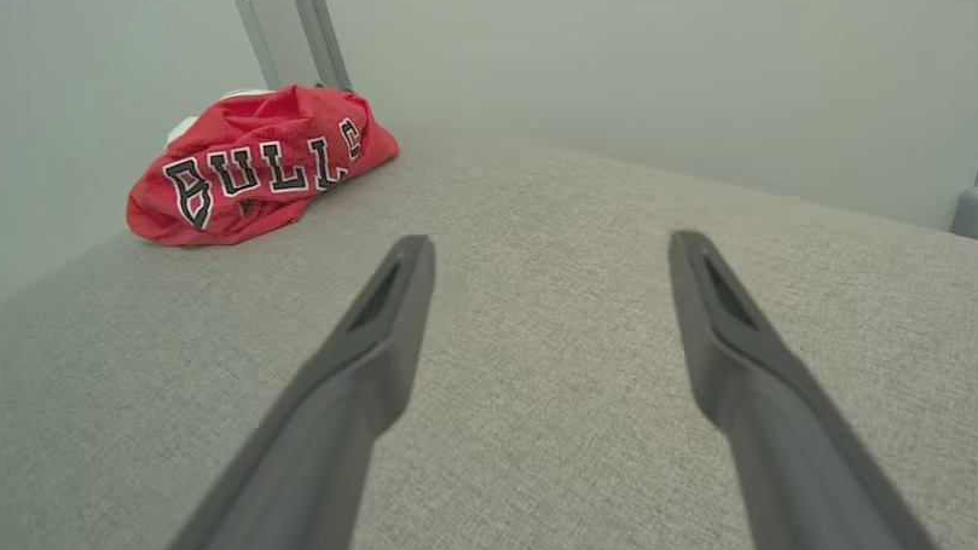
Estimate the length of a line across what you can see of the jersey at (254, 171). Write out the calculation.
Physical span ≈ 9.5 cm
Endpoints: (212, 105), (287, 223)
Apparent span = √((287 − 212)² + (223 − 105)²) = 140 px
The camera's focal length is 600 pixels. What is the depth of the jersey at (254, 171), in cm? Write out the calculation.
Distance = focal length × physical span / apparent span = 600 × 9.5 / 140 = 40.7 cm
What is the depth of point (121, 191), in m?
0.751
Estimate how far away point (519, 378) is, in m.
0.267
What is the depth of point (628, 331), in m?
0.284
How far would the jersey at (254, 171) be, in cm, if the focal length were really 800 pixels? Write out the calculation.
Distance = focal length × physical span / apparent span = 800 × 9.5 / 140 = 54.3 cm
